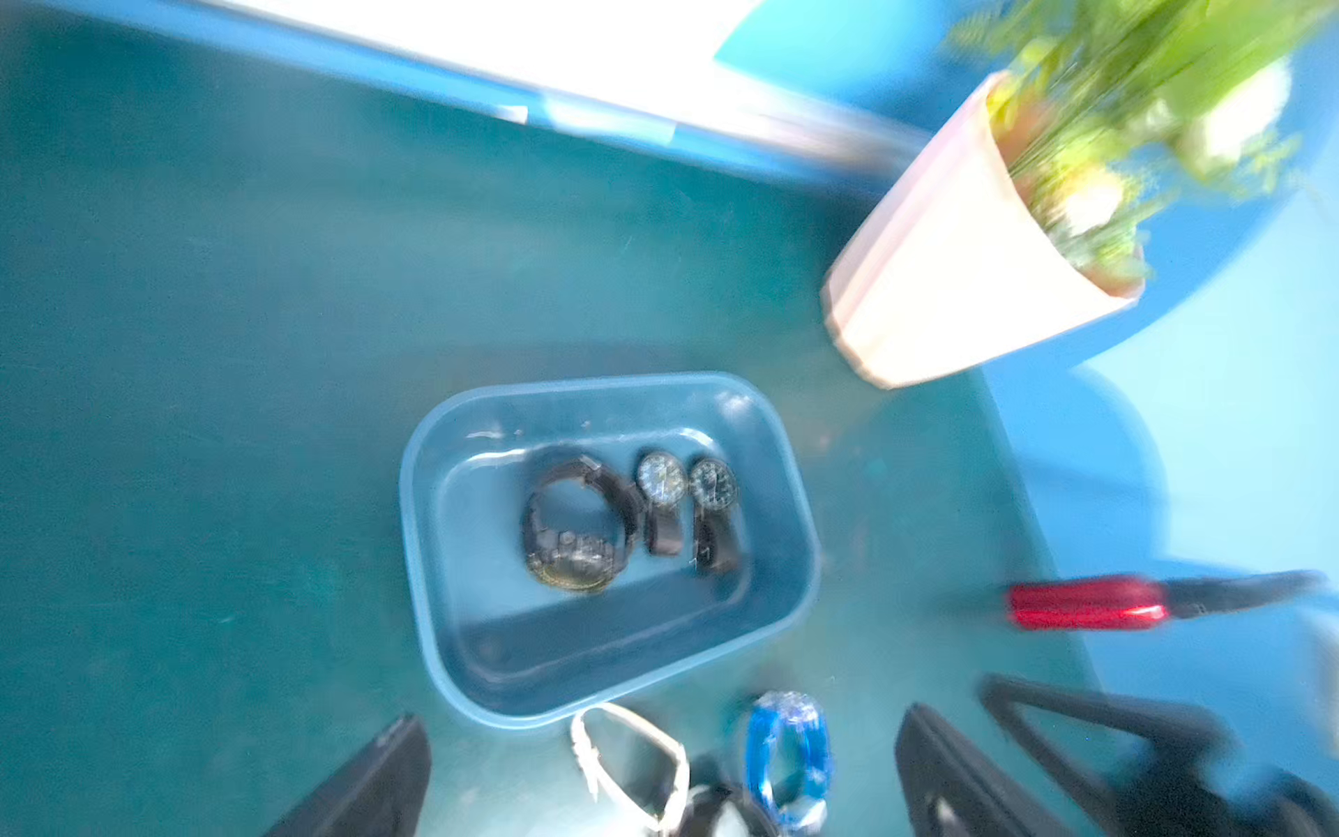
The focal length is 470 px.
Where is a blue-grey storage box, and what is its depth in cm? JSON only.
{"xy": [532, 652], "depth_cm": 27.9}
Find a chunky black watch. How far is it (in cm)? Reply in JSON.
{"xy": [569, 559], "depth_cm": 25.8}
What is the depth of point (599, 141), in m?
0.41
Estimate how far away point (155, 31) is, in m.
0.28
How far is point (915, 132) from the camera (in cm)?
48.3
